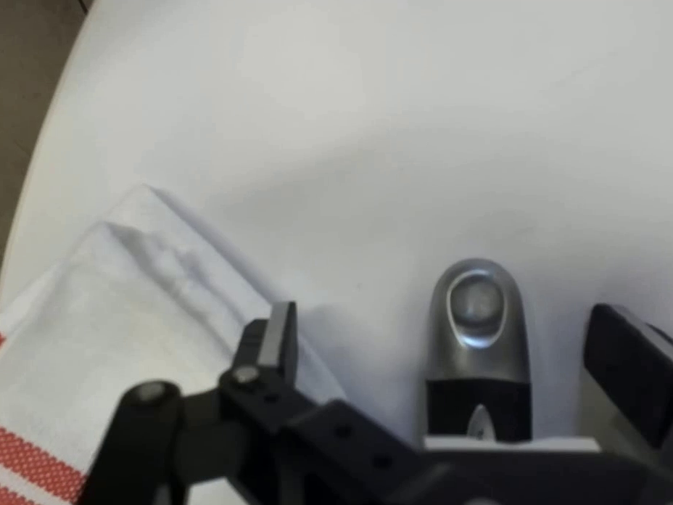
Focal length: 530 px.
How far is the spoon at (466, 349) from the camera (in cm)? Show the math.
Real span ≈ 2.8 cm
Edges: (428, 349), (527, 349)
Span in pixels = 527 − 428 = 99 px
Depth = focal length × real span ÷ span in pixels = 530 × 2.8 ÷ 99 = 15.0 cm
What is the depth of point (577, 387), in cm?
17.2
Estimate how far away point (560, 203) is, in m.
0.164
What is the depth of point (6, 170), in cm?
113.8
